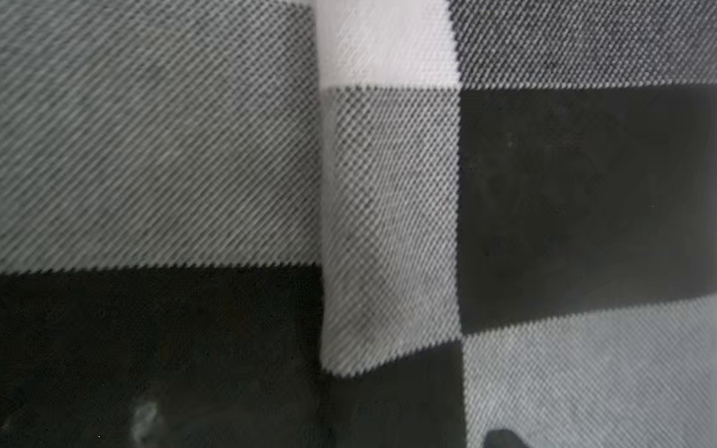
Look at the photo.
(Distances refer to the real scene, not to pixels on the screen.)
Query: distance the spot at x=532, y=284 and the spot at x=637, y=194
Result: 5.0 centimetres
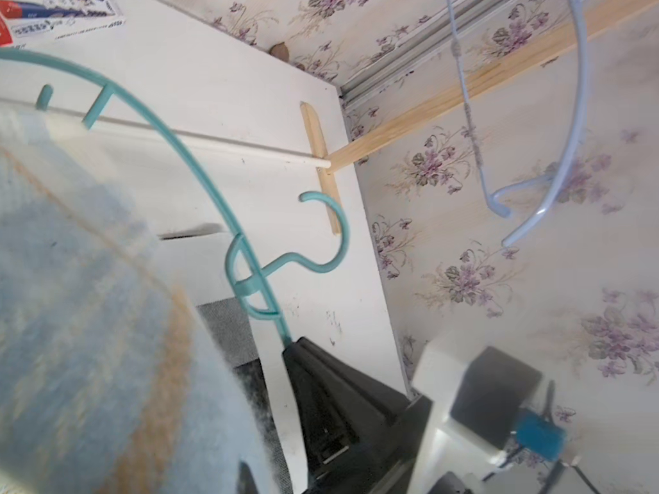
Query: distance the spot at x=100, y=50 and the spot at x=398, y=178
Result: 61.1 centimetres
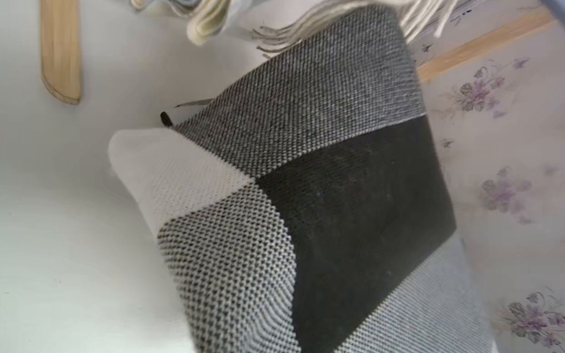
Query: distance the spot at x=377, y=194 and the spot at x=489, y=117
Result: 70.4 centimetres
